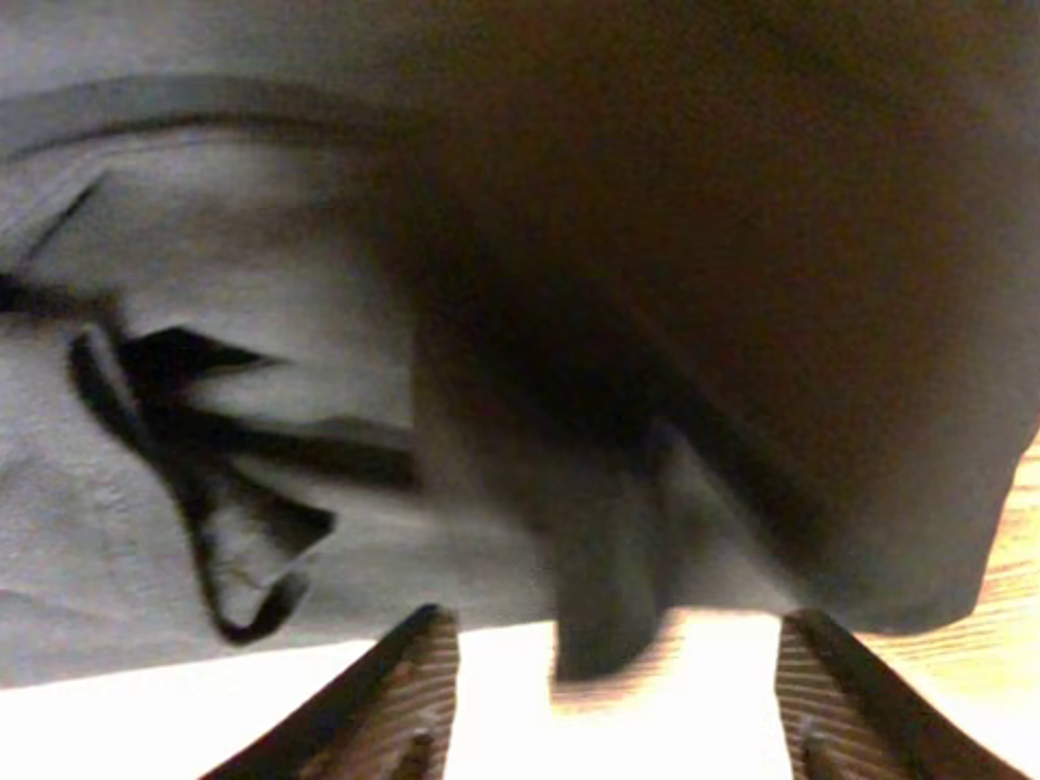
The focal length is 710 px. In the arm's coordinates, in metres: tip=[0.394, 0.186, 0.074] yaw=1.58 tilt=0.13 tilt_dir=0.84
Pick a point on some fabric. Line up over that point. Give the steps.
Fabric: at (657, 271)
Going straight down, the gripper lands at: (583, 367)
Gap right in the picture ≈ 0.017 m
Gap up in the picture ≈ 0.022 m
Picture right, in the arm's axes = (cos(yaw), sin(yaw)) = (cos(1.58), sin(1.58)) = (-0.009, 1.000)
Picture up, in the arm's axes = (-sin(yaw), cos(yaw)) = (-1.000, -0.009)
Move = gap right × picture right + gap up × picture up = 0.017 × (-0.009, 1.000) + 0.022 × (-1.000, -0.009) = (-0.022, 0.017) m
Goal = tip + move = (0.394, 0.186) + (-0.022, 0.017) = (0.372, 0.203) m
Length of the move = √((-0.022)² + 0.017²) = 0.028 m
Lined up to begin with (within 0.02 m)? 0.028 ≥ 0.02, so no
